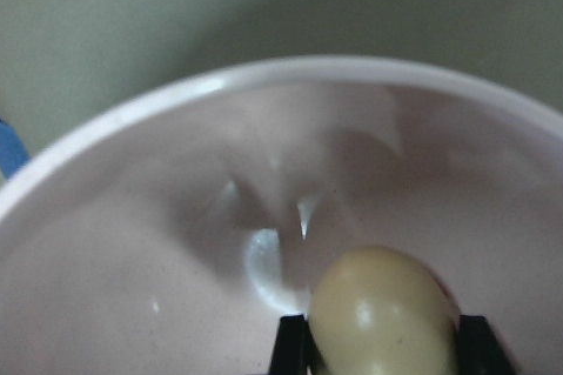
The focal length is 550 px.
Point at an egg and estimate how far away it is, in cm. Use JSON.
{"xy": [381, 317], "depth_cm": 14.2}
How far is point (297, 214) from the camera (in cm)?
15.9
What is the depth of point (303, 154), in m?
0.15
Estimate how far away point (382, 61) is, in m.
0.15
